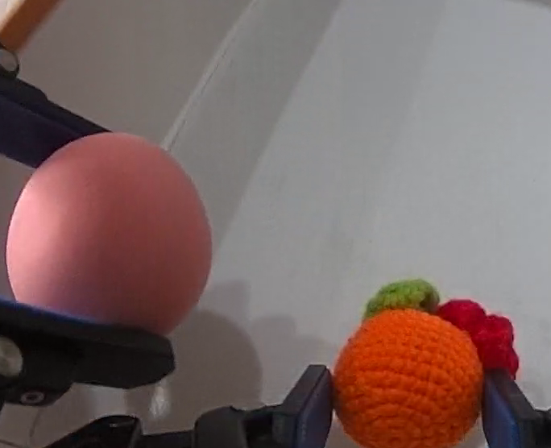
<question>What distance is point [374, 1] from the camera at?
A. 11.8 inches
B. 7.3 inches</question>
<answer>A</answer>
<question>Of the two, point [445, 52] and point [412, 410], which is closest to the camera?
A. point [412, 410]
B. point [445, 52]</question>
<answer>A</answer>
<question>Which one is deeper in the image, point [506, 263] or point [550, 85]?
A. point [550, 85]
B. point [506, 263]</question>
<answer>A</answer>
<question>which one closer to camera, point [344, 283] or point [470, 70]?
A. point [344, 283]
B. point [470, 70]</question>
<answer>A</answer>
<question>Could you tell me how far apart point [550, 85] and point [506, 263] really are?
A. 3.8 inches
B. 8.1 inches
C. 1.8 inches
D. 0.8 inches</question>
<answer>A</answer>
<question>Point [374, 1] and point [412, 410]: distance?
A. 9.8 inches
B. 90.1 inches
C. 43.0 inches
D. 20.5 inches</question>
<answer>A</answer>
